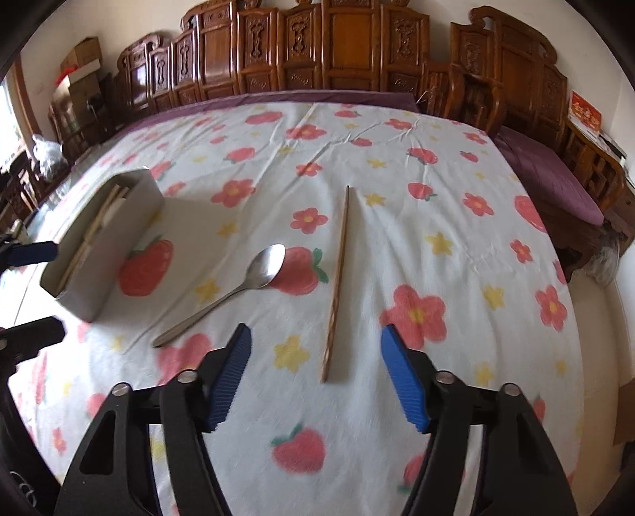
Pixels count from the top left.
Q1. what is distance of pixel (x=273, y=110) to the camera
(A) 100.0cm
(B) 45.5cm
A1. B

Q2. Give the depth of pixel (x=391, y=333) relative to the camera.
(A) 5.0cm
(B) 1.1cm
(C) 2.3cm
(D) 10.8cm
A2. D

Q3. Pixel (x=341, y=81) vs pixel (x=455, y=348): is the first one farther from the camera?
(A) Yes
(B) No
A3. A

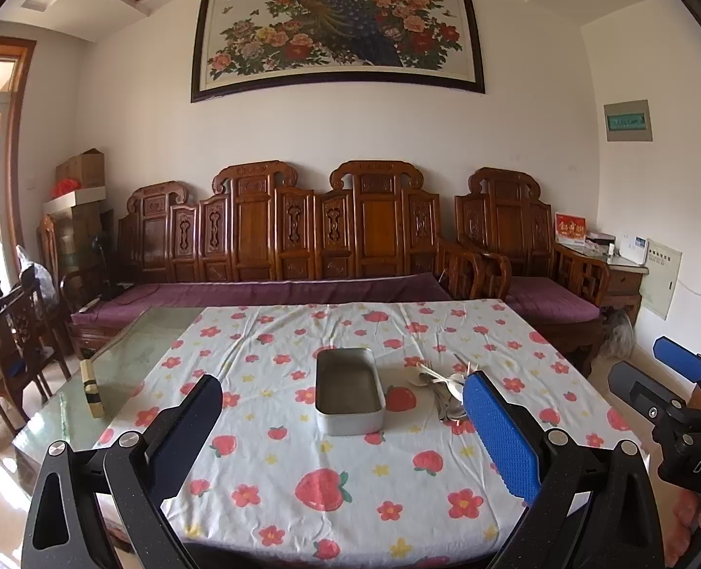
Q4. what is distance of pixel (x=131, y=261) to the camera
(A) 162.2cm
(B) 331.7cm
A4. A

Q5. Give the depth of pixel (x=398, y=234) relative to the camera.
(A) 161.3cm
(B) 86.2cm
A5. A

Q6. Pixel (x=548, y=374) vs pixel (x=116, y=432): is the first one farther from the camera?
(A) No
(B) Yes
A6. B

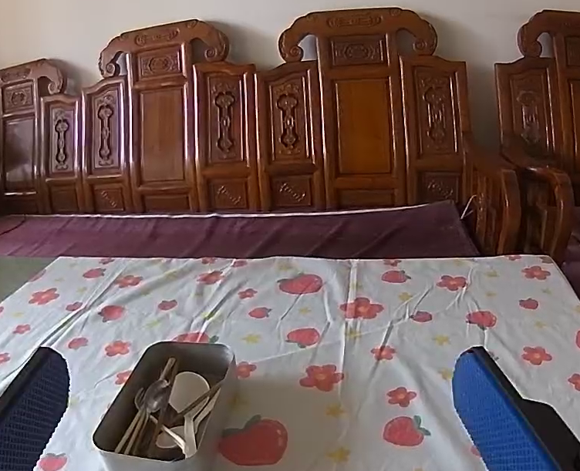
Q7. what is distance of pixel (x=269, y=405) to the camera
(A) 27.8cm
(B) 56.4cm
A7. B

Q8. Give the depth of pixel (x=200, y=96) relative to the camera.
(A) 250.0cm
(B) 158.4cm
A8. B

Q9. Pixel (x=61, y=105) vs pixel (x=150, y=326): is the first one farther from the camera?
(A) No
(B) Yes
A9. B

